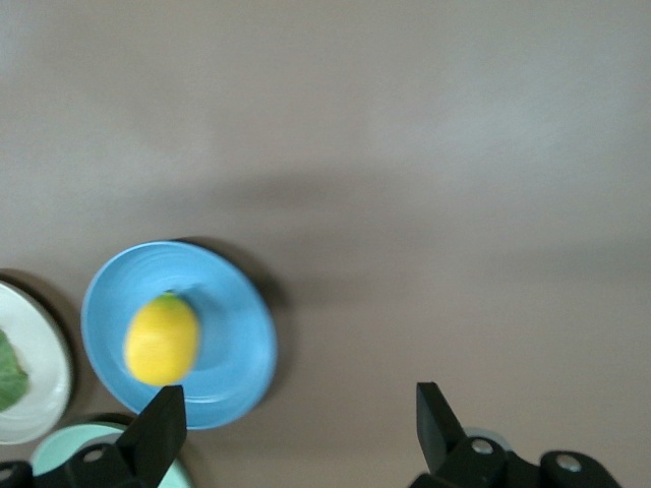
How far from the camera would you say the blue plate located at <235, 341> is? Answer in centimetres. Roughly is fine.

approximately 40 centimetres

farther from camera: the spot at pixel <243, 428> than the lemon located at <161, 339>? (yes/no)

yes

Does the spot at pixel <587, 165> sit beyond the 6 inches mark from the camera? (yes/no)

yes

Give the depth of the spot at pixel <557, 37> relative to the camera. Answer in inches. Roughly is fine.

approximately 12 inches

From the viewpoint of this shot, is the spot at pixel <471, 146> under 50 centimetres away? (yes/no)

yes

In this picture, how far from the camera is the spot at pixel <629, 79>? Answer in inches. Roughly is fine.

approximately 12 inches

